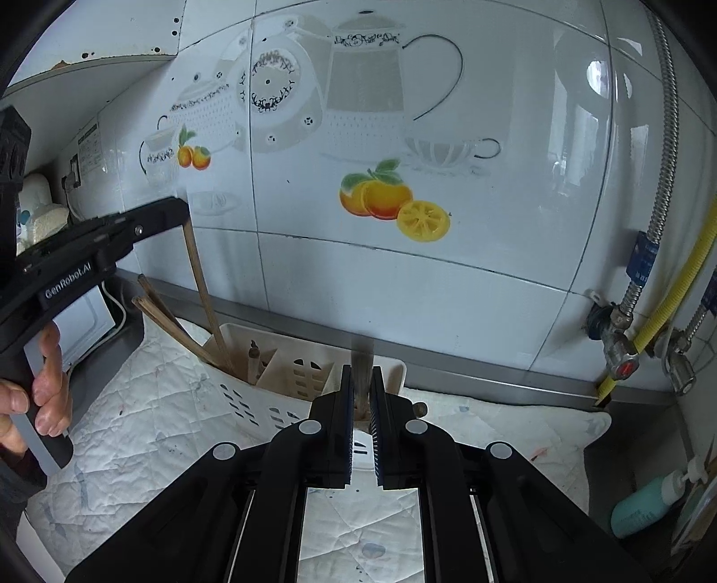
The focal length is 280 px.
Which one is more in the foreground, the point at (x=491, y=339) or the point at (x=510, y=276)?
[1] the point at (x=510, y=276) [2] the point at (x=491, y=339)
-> 1
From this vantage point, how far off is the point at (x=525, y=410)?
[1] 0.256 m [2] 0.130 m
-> 1
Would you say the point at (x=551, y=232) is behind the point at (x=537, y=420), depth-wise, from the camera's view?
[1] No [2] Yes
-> 1
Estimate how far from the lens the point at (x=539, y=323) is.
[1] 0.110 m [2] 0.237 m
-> 2
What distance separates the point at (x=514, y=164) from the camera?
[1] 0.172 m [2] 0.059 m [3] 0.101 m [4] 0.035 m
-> 1
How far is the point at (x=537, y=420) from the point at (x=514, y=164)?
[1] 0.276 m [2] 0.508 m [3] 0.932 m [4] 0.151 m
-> 1
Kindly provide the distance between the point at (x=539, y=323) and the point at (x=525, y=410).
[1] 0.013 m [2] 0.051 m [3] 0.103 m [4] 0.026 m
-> 3
